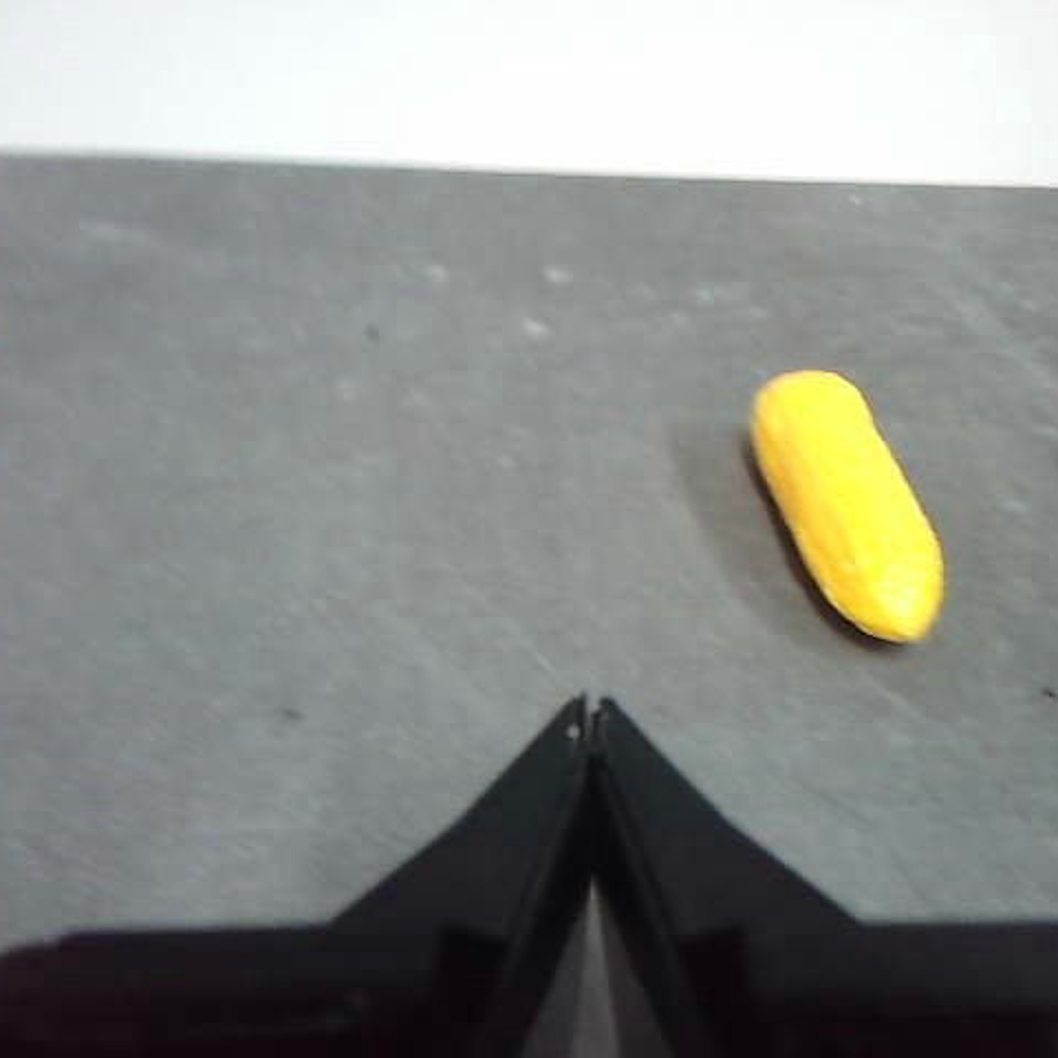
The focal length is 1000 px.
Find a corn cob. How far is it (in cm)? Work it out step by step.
Pixel: (849, 503)
Edge pixels: (789, 539), (907, 476)
Size in the image = sqrt((907 - 789)^2 + (539 - 476)^2) = 134 px
Real size: about 4.3 cm
Distance = focal length * real size / size in the image = 1000 * 4.3 / 134 = 32.1 cm
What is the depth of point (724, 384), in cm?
44.5
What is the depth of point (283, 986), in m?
0.054
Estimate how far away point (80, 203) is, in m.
0.566
